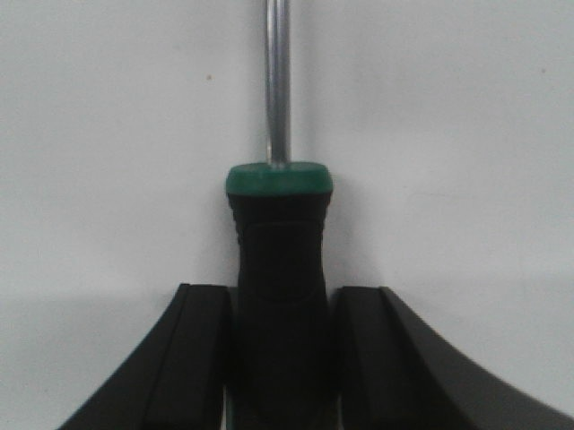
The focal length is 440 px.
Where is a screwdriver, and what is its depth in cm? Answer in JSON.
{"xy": [280, 196], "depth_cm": 9.4}
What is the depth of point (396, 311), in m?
0.10
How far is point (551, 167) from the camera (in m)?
0.12
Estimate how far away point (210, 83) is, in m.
0.11
